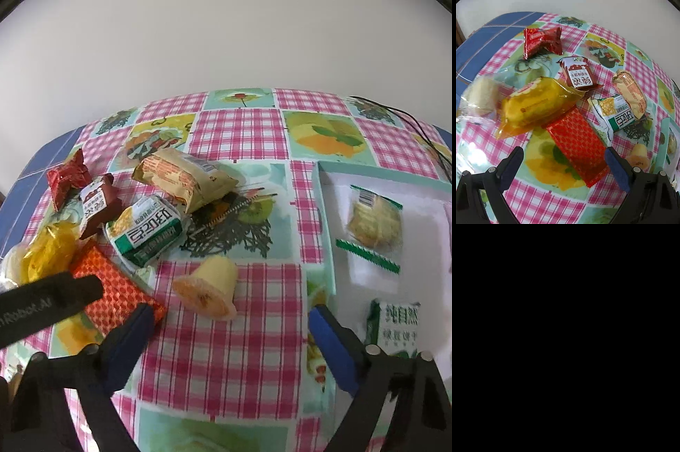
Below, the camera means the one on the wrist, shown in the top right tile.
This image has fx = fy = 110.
**Question:** is the brown packet at (x=578, y=75) closer than 0.09 meters to the camera
**Answer:** no

**Question:** am i right that the tan packet at (x=630, y=93) is further from camera than the flat red packet at (x=578, y=145)
**Answer:** yes

**Question:** The yellow cake packet at (x=536, y=106) or the green-white packet at (x=614, y=113), farther from camera? Reply in plain English.
**Answer:** The green-white packet sits farther back.

**Question:** Given the point at (x=564, y=49) and the point at (x=555, y=36), return the one farther from the camera. Reply in plain English.
**Answer:** That's the point at (x=564, y=49).

**Question:** I'd like to know how much farther the red wrapped snack at (x=542, y=41) is than the point at (x=608, y=158) from where the camera is. Report lengths in metres. Reply in plain English.
**Answer:** Close to 0.056 meters.

